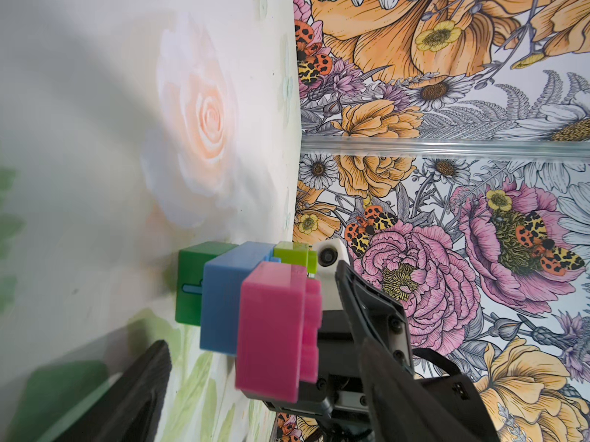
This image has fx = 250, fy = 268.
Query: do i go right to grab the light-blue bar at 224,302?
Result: no
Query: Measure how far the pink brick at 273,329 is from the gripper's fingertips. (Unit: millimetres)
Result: 29 mm
